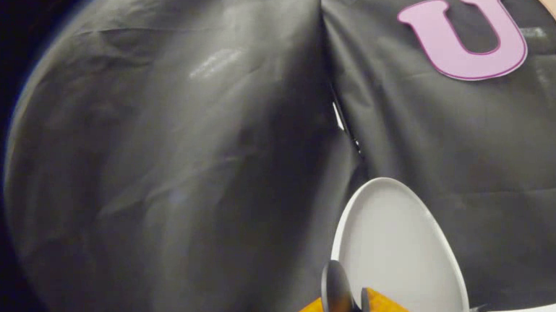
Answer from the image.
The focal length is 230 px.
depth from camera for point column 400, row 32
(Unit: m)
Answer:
around 0.454m
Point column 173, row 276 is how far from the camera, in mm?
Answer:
around 255mm
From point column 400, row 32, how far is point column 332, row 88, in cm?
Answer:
around 24.9cm
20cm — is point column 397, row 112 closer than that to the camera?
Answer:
no
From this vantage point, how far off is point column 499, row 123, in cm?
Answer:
around 30.2cm
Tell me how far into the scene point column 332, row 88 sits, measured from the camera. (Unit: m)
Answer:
around 0.569m
